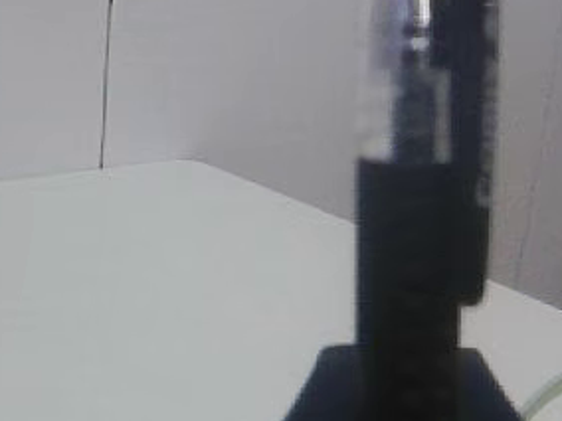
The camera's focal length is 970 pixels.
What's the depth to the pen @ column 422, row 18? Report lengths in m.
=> approx. 0.087 meters
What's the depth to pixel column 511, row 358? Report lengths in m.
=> approx. 0.630 meters
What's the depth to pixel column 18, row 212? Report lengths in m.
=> approx. 0.817 meters
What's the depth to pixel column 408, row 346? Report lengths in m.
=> approx. 0.096 meters
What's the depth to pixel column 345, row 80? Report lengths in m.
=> approx. 1.115 meters
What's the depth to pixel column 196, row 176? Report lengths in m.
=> approx. 0.958 meters
